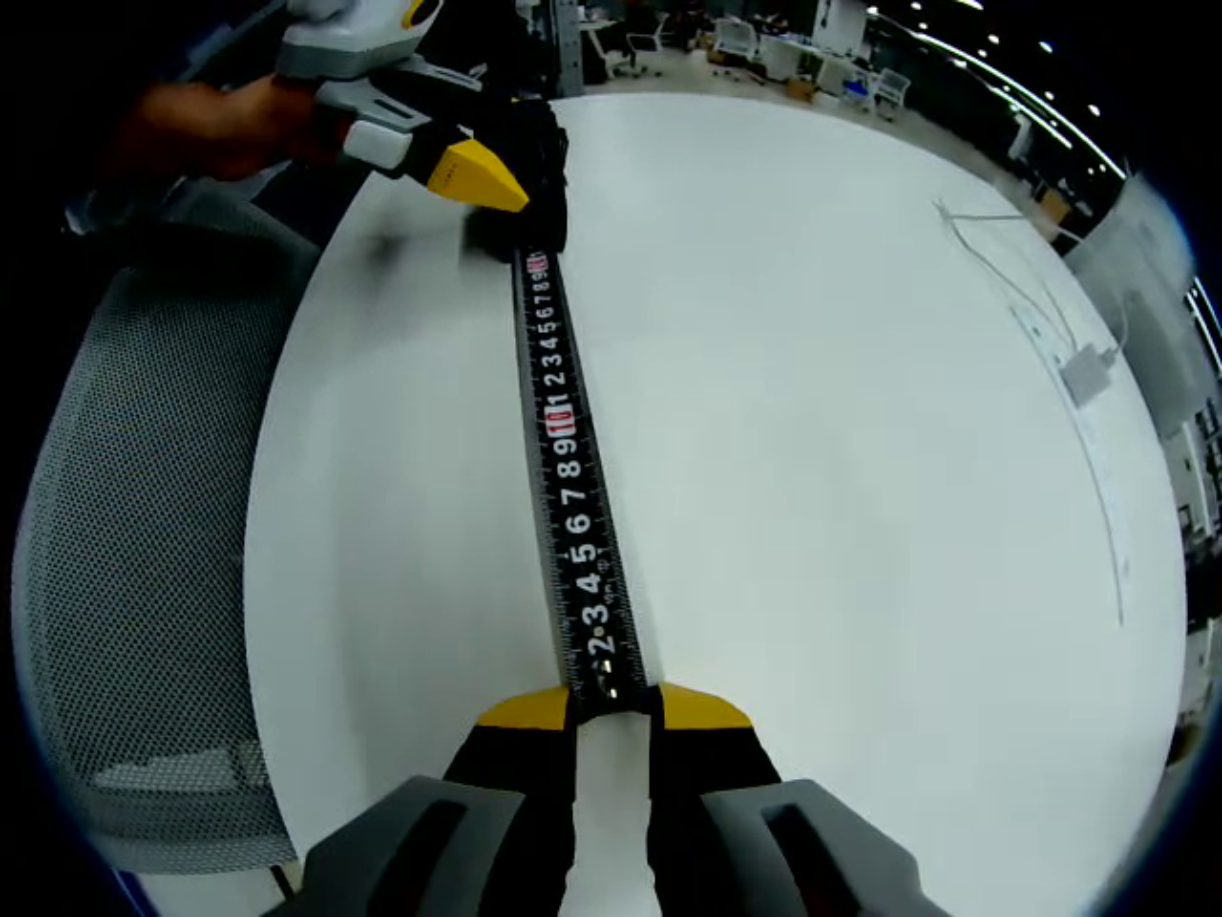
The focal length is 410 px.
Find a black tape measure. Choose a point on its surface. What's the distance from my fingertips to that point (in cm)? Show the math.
Where the fingertips would meet: at (627, 672), depth ≈ 12.5 cm
Black tape measure: at (583, 572), depth ≈ 12.1 cm
Forward = object depth − fingertip depth = 12.1 − 12.5 = -0.4 cm
Right of the fingertips ≈ -1.4 cm
Down from the fingertips ≈ -3.6 cm
Straight-line distance = √(forward² + right² + down²) = √((-0.4)² + (-1.4)² + (-3.6)²) = 3.9 cm
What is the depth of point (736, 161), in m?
0.244
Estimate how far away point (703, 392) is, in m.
0.161
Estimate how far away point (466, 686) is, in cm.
12.3
